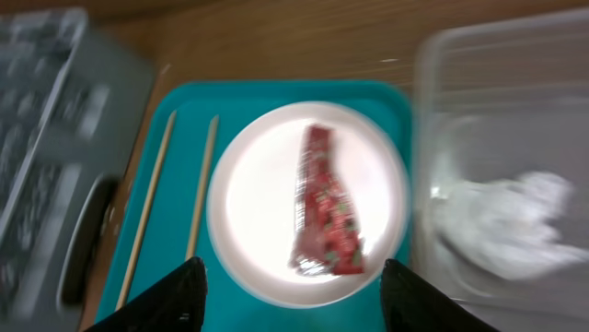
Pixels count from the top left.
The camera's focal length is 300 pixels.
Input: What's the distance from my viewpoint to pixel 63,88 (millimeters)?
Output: 309mm
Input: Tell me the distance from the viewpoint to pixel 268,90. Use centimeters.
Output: 33.0cm
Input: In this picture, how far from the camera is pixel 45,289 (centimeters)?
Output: 30.9cm
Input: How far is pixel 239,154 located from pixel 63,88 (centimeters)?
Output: 19.8cm
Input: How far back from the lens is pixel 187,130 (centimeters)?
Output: 36.3cm
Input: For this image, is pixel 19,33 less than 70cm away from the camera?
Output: yes
